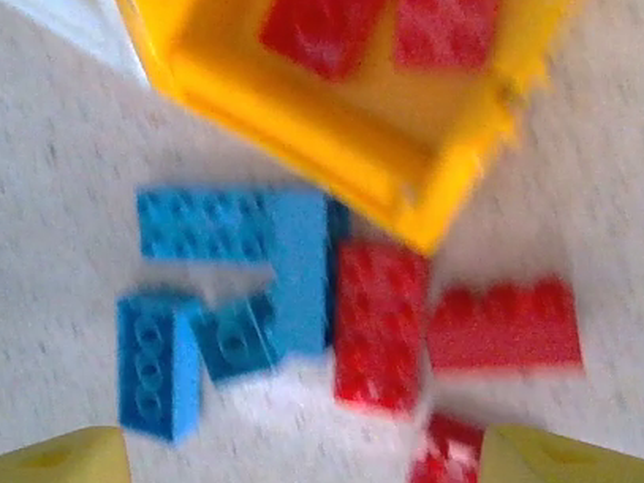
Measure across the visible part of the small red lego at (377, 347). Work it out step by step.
Real size ~ 6.3 cm
Edges: (373, 409), (385, 243)
Size in pixels = sqrt((385 - 373)**2 + (409 - 243)**2) = 166 px
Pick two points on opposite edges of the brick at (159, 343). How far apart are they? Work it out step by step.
Real size ~ 6.5 cm
Edges: (159, 292), (159, 437)
Size in pixels = 437 - 292 = 145 px
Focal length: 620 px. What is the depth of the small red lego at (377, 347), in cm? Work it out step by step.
Depth = focal length * real size / size in pixels = 620 * 6.3 / 166 = 23.5 cm
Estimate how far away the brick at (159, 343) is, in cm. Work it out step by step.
Depth = focal length * real size / size in pixels = 620 * 6.5 / 145 = 27.8 cm
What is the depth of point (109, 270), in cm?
29.8
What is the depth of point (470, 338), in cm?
20.4
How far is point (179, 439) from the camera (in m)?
0.274
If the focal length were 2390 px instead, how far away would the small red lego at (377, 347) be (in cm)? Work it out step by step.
Depth = focal length * real size / size in pixels = 2390 * 6.3 / 166 = 90.7 cm
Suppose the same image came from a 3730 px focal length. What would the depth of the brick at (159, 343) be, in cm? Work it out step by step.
Depth = focal length * real size / size in pixels = 3730 * 6.5 / 145 = 167.2 cm
